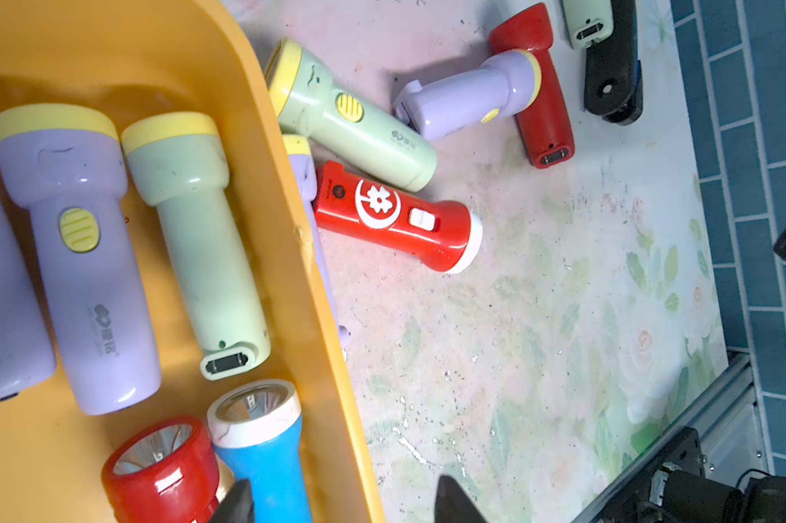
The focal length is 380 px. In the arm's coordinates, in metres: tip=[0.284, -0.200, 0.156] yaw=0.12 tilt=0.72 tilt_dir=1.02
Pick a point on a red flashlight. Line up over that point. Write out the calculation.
Red flashlight: at (162, 475)
Where the gripper would land: (227, 379)
Error right in the image ≈ -0.035 m
Error up in the image ≈ -0.026 m
Image right, in the arm's axes = (cos(yaw), sin(yaw)) = (cos(0.12), sin(0.12)) = (0.993, 0.120)
Image up, in the arm's axes = (-sin(yaw), cos(yaw)) = (-0.120, 0.993)
Move = error right * image right + error up * image up = -0.035 * (0.993, 0.120) + (-0.026) * (-0.120, 0.993) = (-0.032, -0.030) m
Goal = tip + move = (0.284, -0.200) + (-0.032, -0.030) = (0.252, -0.230) m
Length of the move = sqrt((-0.032)^2 + (-0.030)^2) = 0.044 m
Lined up before moving (within 0.02 m)? 0.044 >= 0.02, so no
